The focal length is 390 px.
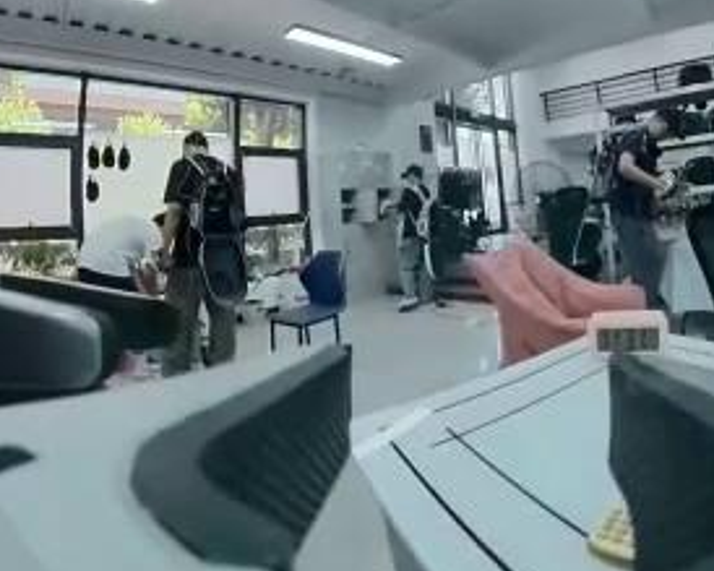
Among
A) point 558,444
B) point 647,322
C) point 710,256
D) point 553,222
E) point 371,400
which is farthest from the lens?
point 553,222

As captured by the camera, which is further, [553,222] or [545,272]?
[553,222]

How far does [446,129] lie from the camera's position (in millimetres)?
4527

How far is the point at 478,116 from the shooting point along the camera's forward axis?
4.238 m

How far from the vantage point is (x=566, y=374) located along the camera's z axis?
606 mm

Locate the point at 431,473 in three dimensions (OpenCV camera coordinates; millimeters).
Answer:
(76, 220, 459)

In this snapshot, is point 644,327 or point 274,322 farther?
point 274,322

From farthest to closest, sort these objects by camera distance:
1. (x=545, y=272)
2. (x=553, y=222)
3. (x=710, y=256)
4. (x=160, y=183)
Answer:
(x=160, y=183) > (x=553, y=222) > (x=545, y=272) > (x=710, y=256)

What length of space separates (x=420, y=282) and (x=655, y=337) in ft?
13.120

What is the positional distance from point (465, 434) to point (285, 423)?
49.3 centimetres

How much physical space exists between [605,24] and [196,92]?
4.539 m

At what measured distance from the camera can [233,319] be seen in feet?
9.778

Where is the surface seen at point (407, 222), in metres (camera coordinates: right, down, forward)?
(0.548, -0.684, 4.378)

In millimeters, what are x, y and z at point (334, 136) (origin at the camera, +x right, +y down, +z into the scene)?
(-339, -1833, 4821)

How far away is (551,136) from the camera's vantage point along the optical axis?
389.1cm

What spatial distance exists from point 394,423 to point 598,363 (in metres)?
0.352

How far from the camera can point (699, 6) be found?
203.8 centimetres

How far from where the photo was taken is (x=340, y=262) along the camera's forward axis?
3.019 meters

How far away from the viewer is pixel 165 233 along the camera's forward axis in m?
2.528

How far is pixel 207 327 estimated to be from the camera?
3.121 m

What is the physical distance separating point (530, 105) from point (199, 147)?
11.579 ft

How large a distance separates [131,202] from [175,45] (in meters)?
1.656

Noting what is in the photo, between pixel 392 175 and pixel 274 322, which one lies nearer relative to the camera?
pixel 274 322
